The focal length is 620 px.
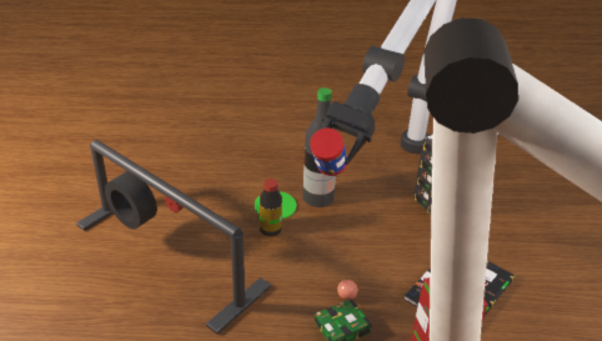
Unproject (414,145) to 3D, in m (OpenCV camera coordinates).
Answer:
(0.296, -0.068, 1.683)

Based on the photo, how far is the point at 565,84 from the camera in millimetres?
2027

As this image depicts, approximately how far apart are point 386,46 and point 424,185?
0.385 meters

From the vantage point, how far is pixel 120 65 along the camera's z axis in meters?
2.056

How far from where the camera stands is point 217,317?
1222 mm

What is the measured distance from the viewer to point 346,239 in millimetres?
1431

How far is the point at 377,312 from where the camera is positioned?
1.269 m

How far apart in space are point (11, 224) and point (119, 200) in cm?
31.0

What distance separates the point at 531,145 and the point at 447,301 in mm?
245

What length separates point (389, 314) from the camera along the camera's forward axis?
1.268m

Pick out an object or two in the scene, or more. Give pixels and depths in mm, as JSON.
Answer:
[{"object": "box", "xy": [342, 324], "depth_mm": 1207}, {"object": "bottle", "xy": [270, 209], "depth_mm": 1376}]

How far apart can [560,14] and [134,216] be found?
191.8 centimetres

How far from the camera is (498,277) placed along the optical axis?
4.413ft

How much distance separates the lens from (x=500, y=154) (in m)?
1.715

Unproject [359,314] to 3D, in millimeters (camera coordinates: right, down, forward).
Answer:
(109, 275, 1228)
